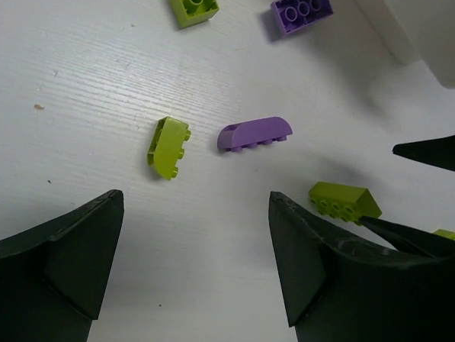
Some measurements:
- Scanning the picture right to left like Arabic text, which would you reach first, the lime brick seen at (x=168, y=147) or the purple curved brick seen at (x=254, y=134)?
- the purple curved brick
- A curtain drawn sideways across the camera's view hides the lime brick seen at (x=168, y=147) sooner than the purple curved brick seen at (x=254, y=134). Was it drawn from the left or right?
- left
